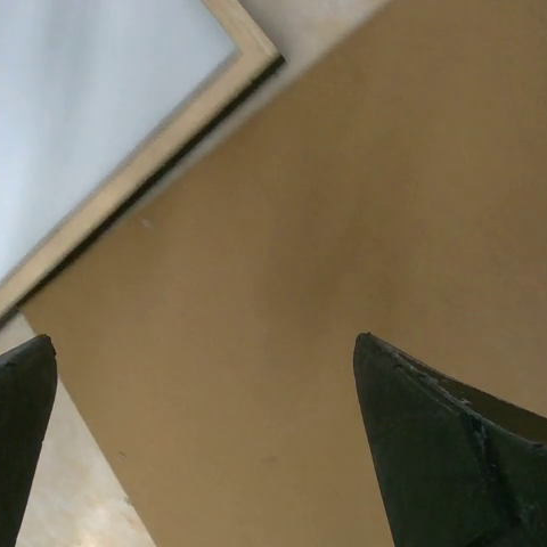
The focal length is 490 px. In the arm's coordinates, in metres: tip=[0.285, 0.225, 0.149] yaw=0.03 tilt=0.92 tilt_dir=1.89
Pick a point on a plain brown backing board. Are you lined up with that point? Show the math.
Plain brown backing board: at (447, 204)
Where the gripper would land if lowered straight down: (296, 313)
Error right in the picture ≈ 0.077 m
Error up in the picture ≈ 0.057 m
Picture right, in the arm's axes = (cos(yaw), sin(yaw)) = (cos(0.03), sin(0.03)) = (1.000, 0.030)
Picture up, in the arm's axes = (-sin(yaw), cos(yaw)) = (-0.030, 1.000)
Move = error right * picture right + error up * picture up = 0.077 * (1.000, 0.030) + 0.057 * (-0.030, 1.000) = (0.075, 0.059) m
Goal = tip + move = (0.285, 0.225) + (0.075, 0.059) = (0.360, 0.284) m
Distance to move = sqrt(0.075^2 + 0.059^2) = 0.095 m
Lined up (within 0.02 m)? 0.095 >= 0.02, so no
